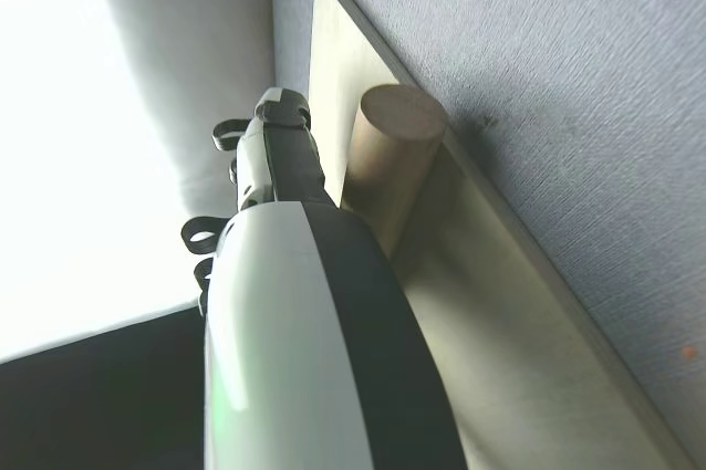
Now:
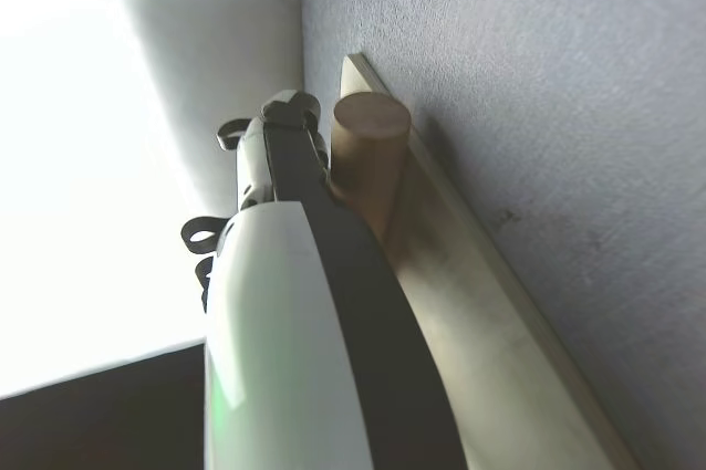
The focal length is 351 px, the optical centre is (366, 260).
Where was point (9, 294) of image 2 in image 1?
out of view
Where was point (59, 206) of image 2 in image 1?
[10, 159]
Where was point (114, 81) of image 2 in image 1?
[67, 15]
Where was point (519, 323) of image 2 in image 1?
[497, 228]
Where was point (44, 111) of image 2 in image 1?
out of view
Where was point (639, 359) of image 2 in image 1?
[613, 241]
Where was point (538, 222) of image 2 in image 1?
[516, 121]
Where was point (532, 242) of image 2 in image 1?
[511, 144]
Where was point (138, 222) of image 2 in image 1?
[99, 180]
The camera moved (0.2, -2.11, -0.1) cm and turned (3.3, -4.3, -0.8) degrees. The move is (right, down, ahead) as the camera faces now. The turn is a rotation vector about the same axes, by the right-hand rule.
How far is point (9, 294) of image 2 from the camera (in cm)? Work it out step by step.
In image 1: out of view, so can't triangulate
Estimated depth ≈ 33.6 cm
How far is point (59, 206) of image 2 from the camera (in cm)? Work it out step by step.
In image 1: (10, 159)
Lens distortion: too large to triangulate
Estimated depth ≈ 28.2 cm
